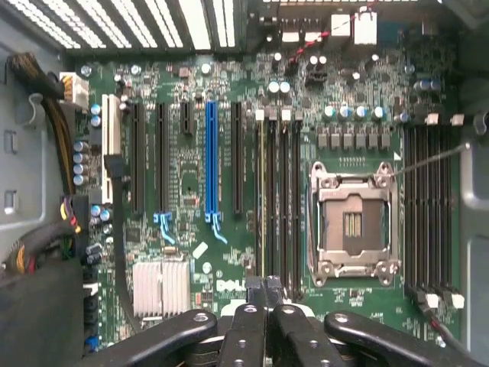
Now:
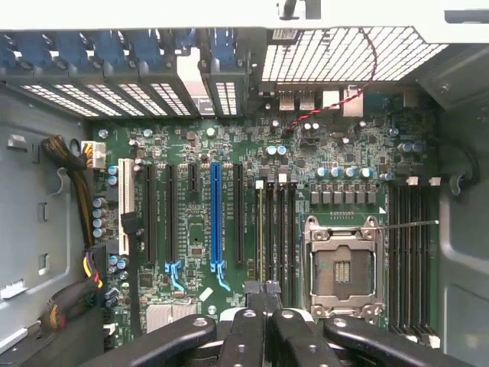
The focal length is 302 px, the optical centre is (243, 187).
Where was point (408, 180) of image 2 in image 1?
[427, 118]
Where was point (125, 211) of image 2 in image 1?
[109, 152]
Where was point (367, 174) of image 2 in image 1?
[380, 114]
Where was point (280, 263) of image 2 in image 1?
[284, 214]
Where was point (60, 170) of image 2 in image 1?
[33, 97]
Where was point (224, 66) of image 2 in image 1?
out of view
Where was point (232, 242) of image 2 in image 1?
[230, 192]
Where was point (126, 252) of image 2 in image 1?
[110, 200]
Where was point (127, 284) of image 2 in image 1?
[112, 239]
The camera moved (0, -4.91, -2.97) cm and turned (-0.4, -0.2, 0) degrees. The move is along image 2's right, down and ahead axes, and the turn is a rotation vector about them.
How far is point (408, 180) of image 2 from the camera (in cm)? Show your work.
Same point in image 1: (427, 118)
Lens distortion: small
Corrected for the turn = (427, 118) rotated by (0.4, 0.2, 0) degrees = (429, 116)
Parallax in y = 116 - 180 = -64 px
Pixels from centre = 116 - 187 = -71 px
Depth = (focal length · move down - pixels from centre · move ahead) / parallax = (302 · (-4.91) - (-71) · (-2.97)) / (-64) = (-1482.82 - 210.87) / (-64) = -1693.69 / (-64) = 26.5 cm
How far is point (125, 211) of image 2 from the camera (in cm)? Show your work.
Same point in image 1: (109, 152)
Lens distortion: small
Corrected for the turn = (109, 152) rotated by (0.4, 0.2, 0) degrees = (110, 150)
Parallax in y = 150 - 211 = -61 px
Pixels from centre = 150 - 187 = -37 px
Depth = (focal length · move down - pixels from centre · move ahead) / parallax = (302 · (-4.91) - (-37) · (-2.97)) / (-61) = (-1482.82 - 109.89) / (-61) = -1592.71 / (-61) = 26.1 cm
